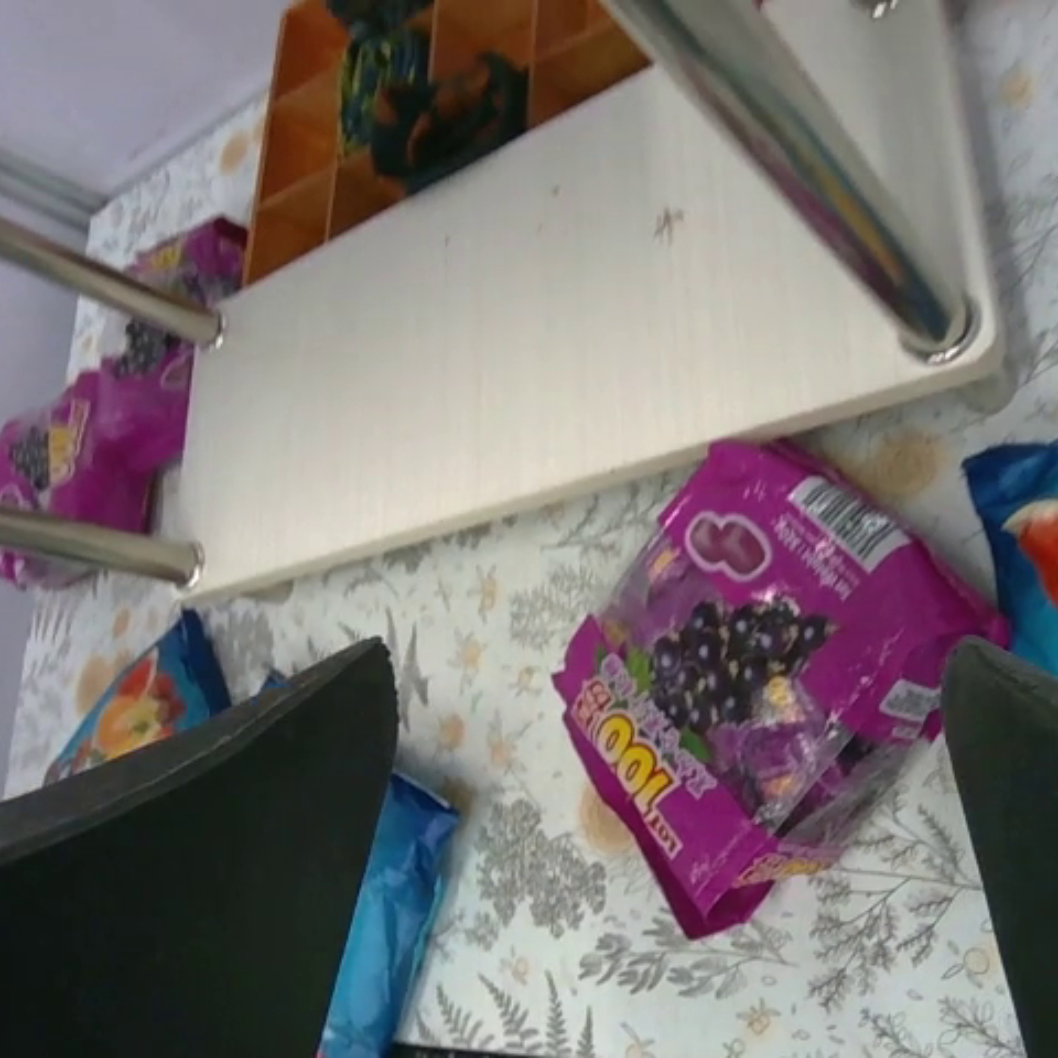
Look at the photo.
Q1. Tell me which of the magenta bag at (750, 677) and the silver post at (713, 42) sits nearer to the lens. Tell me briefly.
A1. Closer: the silver post

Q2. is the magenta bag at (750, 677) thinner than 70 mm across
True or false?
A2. false

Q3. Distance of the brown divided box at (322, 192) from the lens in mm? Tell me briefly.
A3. About 632 mm from the camera.

